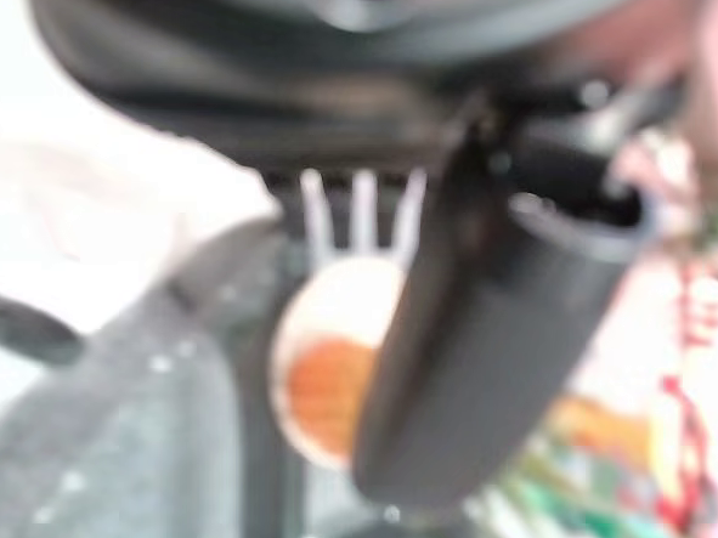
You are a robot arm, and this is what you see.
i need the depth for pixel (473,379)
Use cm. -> 6.2 cm
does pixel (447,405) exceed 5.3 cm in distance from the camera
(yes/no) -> yes
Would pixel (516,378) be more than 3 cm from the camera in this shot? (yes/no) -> yes
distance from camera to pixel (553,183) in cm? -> 4.5 cm
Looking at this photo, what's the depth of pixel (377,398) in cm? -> 8.3 cm
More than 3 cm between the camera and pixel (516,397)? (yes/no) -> yes
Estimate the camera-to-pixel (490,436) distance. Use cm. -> 7.0 cm
